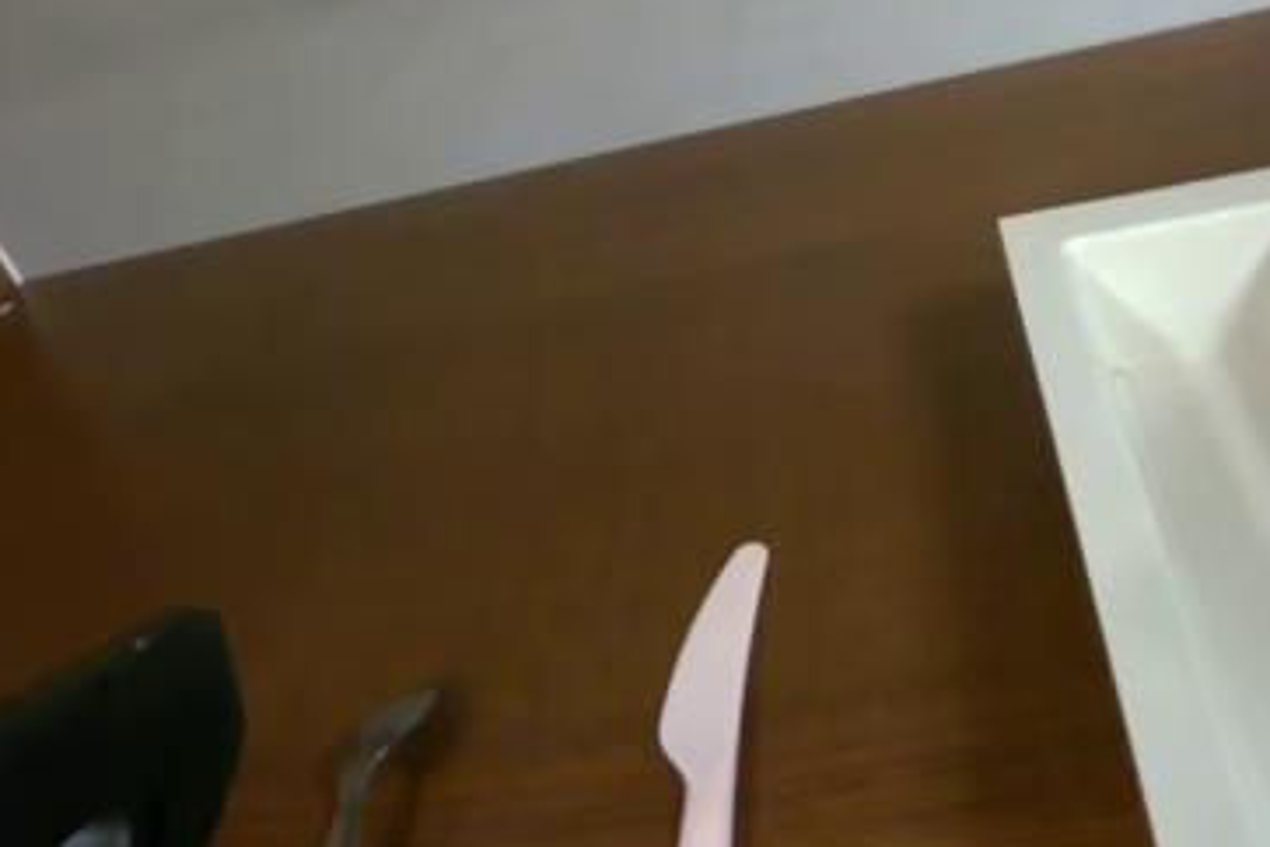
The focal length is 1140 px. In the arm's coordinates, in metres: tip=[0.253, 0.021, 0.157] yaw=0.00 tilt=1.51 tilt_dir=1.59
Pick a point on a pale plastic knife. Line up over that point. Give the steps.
Pale plastic knife: at (697, 729)
Where the gripper would land: below the picture
Gap right in the picture ~ -0.062 m
Gap up in the picture ~ 0.125 m
Picture right, in the arm's axes = (cos(yaw), sin(yaw)) = (cos(0.00), sin(0.00)) = (1.000, 0.000)
Picture up, in the arm's axes = (-sin(yaw), cos(yaw)) = (0.000, 1.000)
Move = gap right * picture right + gap up * picture up = -0.062 * (1.000, 0.000) + 0.125 * (0.000, 1.000) = (-0.062, 0.125) m
New position = tip + move = (0.253, 0.021) + (-0.062, 0.125) = (0.191, 0.146) m
Distance to move = sqrt((-0.062)**2 + 0.125**2) = 0.140 m
Lined up already (within 0.02 m)? 0.140 >= 0.02, so no
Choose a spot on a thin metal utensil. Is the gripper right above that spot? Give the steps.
Thin metal utensil: at (386, 726)
Where the gripper would land: below the picture
Gap right in the picture ~ -0.151 m
Gap up in the picture ~ 0.138 m
Picture right, in the arm's axes = (cos(yaw), sin(yaw)) = (cos(0.00), sin(0.00)) = (1.000, 0.000)
Picture up, in the arm's axes = (-sin(yaw), cos(yaw)) = (0.000, 1.000)
Move = gap right * picture right + gap up * picture up = -0.151 * (1.000, 0.000) + 0.138 * (0.000, 1.000) = (-0.151, 0.138) m
New position = tip + move = (0.253, 0.021) + (-0.151, 0.138) = (0.102, 0.159) m
Distance to move = sqrt((-0.151)**2 + 0.138**2) = 0.205 m
Lined up (within 0.02 m)? 0.205 >= 0.02, so no
